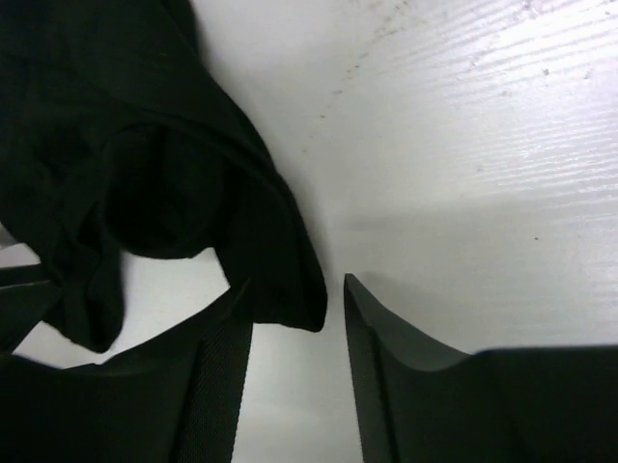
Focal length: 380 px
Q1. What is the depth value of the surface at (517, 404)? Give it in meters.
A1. The camera is 0.030 m from the surface at (517, 404).

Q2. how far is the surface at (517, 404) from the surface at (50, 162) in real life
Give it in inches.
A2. I'd say 10.9 in.

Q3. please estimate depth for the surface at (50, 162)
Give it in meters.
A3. It's 0.233 m away.

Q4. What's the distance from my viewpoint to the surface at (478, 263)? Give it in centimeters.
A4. Depth: 14.9 cm.

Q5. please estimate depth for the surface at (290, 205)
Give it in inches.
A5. Close to 6.6 in.

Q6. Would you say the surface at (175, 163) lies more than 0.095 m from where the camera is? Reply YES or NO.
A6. YES

